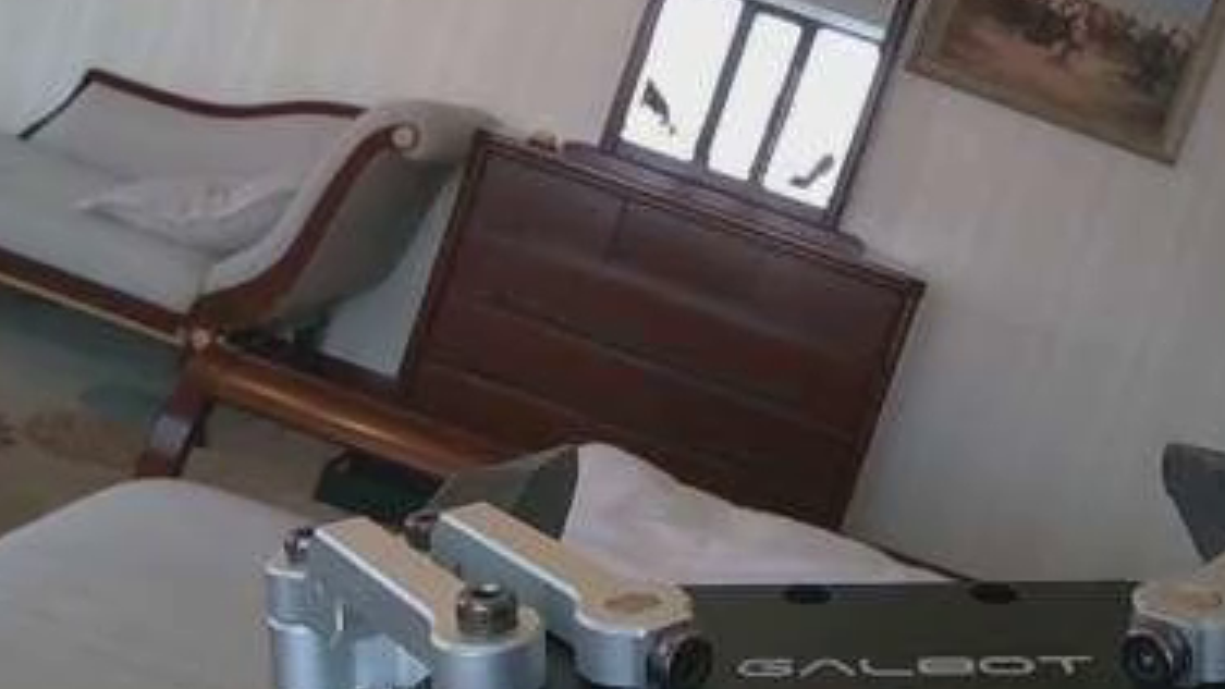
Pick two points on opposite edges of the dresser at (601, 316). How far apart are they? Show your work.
Physical size: about 112.9 cm
Edges: (439, 260), (877, 412)
Size in pixels = sqrt((877 - 439)^2 + (412 - 260)^2) = 464 px
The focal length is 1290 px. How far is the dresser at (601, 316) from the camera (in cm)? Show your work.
Depth = focal length * physical size / size in pixels = 1290 * 112.9 / 464 = 313.9 cm
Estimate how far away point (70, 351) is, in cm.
314.1
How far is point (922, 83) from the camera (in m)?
3.595
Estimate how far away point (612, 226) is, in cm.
313.0
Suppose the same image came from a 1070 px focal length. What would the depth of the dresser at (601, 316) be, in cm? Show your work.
Depth = focal length * physical size / size in pixels = 1070 * 112.9 / 464 = 260.4 cm
